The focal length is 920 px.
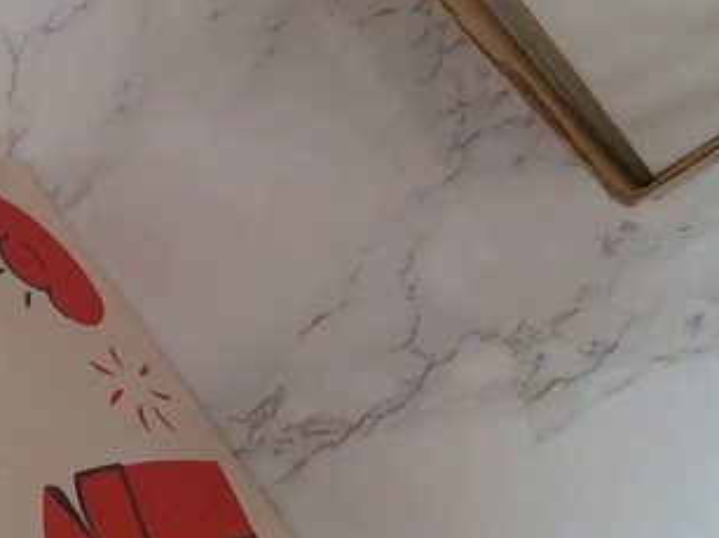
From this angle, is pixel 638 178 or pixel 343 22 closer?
pixel 638 178

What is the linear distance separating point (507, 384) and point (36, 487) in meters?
0.10

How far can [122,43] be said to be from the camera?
222mm

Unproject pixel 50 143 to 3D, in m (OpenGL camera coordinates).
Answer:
(-0.080, 0.032, -0.233)

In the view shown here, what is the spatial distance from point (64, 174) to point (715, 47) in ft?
0.52

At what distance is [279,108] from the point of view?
0.21m

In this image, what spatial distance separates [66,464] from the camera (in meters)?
0.17

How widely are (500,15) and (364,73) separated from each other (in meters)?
0.04

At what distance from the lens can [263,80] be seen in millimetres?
210

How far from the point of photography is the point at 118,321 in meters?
0.22

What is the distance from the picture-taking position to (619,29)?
6.03 inches

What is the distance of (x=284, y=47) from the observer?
20.7cm

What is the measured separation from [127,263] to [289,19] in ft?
0.24

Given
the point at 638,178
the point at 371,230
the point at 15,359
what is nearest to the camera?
the point at 638,178

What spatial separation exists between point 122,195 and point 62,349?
0.05 metres

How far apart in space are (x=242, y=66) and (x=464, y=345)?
0.265ft

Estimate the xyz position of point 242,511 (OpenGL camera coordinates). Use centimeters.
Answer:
(-2.7, -5.5, -20.9)

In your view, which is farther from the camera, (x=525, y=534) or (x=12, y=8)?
(x=12, y=8)

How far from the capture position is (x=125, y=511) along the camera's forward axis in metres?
0.18

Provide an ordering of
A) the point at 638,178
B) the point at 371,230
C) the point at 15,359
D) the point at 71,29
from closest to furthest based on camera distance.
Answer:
the point at 638,178, the point at 15,359, the point at 371,230, the point at 71,29

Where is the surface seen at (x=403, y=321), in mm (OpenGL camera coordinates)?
(9, -12, -204)

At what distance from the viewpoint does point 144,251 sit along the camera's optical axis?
22.7cm
